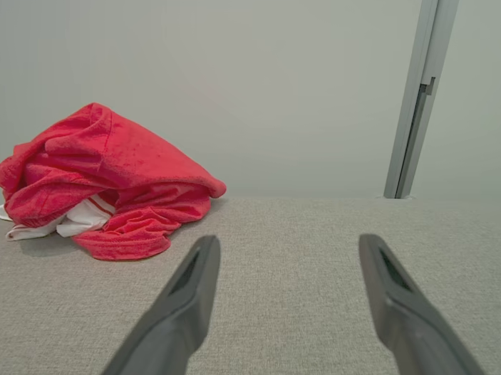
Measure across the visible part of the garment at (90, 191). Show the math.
Physical span ≈ 16.3 cm
Edge pixels: (24, 143), (167, 248)
Apparent span = √((167 − 24)² + (248 − 143)²) = 177 px
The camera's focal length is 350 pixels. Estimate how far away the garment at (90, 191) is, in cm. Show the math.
Depth = focal length × physical span / apparent span = 350 × 16.3 / 177 = 32.2 cm
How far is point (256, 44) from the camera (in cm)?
64.9
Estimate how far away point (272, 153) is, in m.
0.752
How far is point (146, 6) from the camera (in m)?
0.605
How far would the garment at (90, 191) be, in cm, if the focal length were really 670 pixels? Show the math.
Depth = focal length × physical span / apparent span = 670 × 16.3 / 177 = 61.7 cm
